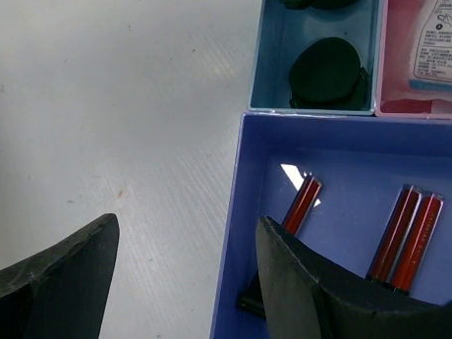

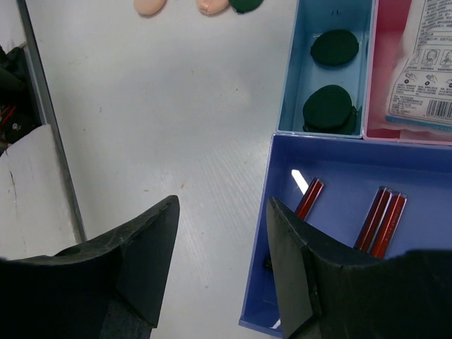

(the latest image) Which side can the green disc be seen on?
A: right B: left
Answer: A: right
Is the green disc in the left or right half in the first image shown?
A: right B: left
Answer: A: right
